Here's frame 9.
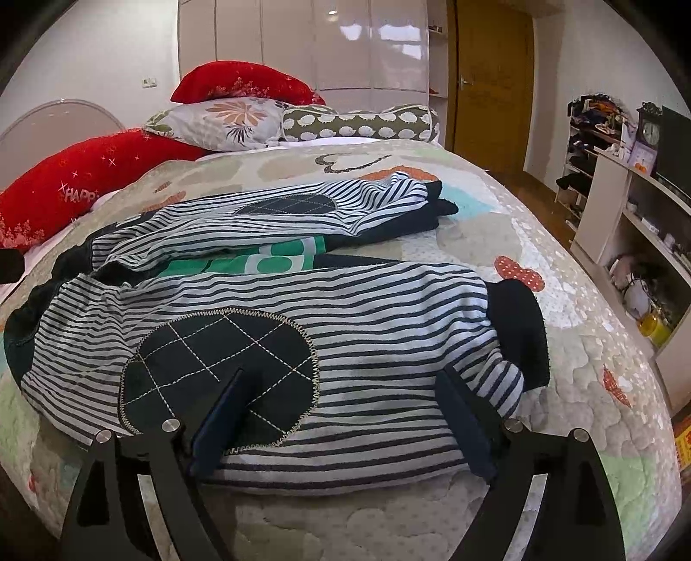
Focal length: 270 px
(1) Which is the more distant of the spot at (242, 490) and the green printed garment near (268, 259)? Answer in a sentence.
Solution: Ranking the spot at (242, 490) and the green printed garment near (268, 259) by depth, the farther comes out as the green printed garment near (268, 259).
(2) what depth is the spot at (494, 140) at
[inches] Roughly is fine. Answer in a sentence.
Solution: The spot at (494, 140) appears at a camera distance of 80 inches.
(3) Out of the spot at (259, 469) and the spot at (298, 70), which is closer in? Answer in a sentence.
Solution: For the spot at (259, 469) versus the spot at (298, 70), closer to the camera is the spot at (259, 469).
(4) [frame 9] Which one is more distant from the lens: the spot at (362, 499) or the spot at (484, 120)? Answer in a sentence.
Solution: In terms of distance to the camera, between the spot at (362, 499) and the spot at (484, 120) the larger belongs to the spot at (484, 120).
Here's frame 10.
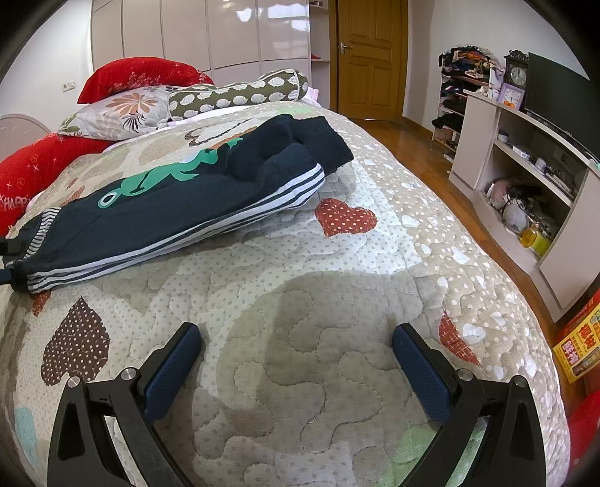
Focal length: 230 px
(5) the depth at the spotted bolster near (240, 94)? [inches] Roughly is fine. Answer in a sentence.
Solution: From where the picture was taken, the spotted bolster near (240, 94) is about 20 inches away.
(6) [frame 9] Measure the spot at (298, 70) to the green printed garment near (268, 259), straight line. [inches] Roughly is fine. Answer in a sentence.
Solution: The distance of the spot at (298, 70) from the green printed garment near (268, 259) is about 83 inches.
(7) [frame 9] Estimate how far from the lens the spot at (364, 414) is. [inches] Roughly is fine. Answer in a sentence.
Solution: The spot at (364, 414) has a depth from the camera of 4 inches.
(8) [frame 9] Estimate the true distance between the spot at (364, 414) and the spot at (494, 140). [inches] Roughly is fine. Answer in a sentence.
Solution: Between the spot at (364, 414) and the spot at (494, 140), the distance is 117 inches.
